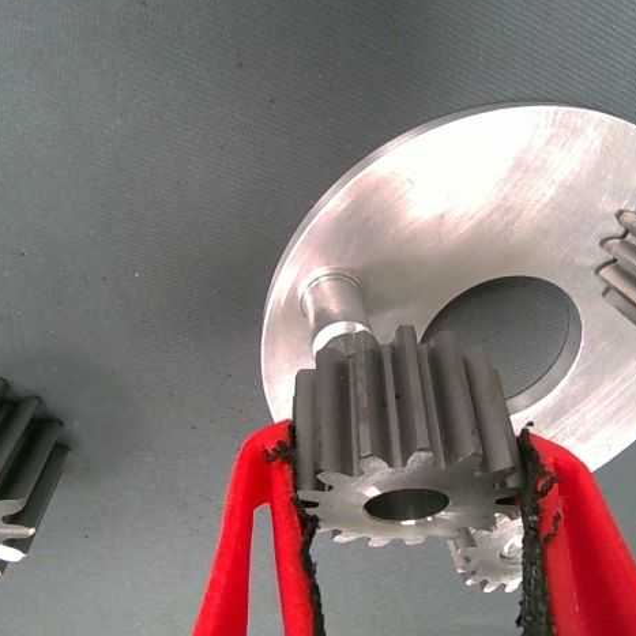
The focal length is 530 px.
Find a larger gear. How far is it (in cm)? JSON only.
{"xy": [409, 455], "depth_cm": 7.9}
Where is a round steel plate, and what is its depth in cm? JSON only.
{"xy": [484, 194], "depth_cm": 13.0}
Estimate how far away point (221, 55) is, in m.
0.114
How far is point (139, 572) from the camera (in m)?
0.192
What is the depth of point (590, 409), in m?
0.174
